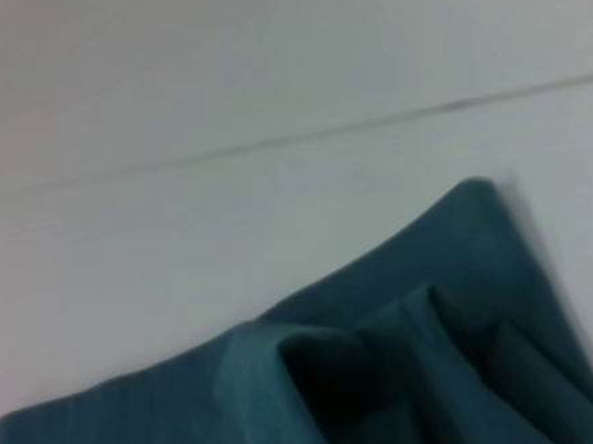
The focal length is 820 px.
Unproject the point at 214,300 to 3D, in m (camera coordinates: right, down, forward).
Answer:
(-0.041, 0.039, 0.412)

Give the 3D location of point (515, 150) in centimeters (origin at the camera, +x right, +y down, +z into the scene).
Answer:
(9.5, -3.1, 35.2)

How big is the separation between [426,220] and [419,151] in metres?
0.04

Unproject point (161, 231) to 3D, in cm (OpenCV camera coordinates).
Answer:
(-7.5, 0.5, 46.0)

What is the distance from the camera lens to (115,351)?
434 millimetres

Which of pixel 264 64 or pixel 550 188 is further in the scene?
pixel 264 64

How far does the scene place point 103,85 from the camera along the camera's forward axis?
57.0 centimetres

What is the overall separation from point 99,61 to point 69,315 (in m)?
0.20

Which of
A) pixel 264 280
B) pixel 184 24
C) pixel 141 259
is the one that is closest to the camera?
pixel 264 280

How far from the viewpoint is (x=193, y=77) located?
514mm

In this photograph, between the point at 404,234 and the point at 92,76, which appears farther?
the point at 92,76

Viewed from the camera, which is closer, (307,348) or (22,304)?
(307,348)

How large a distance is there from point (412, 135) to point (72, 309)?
0.723 feet

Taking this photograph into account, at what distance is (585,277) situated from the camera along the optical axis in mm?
306

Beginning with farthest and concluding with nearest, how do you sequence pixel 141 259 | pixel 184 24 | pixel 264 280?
pixel 184 24 > pixel 141 259 > pixel 264 280

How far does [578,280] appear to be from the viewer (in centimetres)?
30.7

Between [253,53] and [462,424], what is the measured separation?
0.29 m

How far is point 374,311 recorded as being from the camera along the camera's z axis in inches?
13.67

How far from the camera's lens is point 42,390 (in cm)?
45.0

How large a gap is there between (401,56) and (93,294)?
21.5 centimetres

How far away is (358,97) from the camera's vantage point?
0.42 meters

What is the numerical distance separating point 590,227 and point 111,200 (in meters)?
0.29

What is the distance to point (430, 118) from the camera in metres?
0.39
